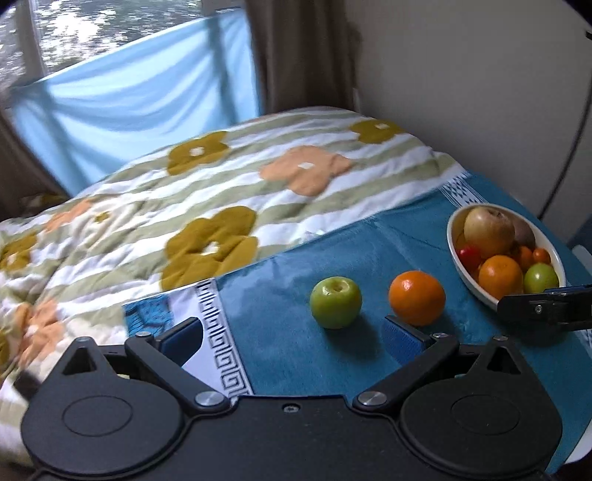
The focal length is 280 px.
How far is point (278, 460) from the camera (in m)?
0.04
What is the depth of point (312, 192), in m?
0.76
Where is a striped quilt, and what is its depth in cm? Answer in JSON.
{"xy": [198, 209], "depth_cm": 75.0}
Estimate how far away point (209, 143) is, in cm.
101.1
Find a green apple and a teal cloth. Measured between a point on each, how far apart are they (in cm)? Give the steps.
Green apple: pixel (336, 299), depth ≈ 25.3 cm
Teal cloth: pixel (288, 356), depth ≈ 26.5 cm
Difference across the image ≈ 7.4 cm
Depth difference = 26.5 - 25.3 = 1.2 cm
Total distance = sqrt(difference across the image^2 + depth difference^2) = sqrt(7.4^2 + 1.2^2) = 7.5 cm
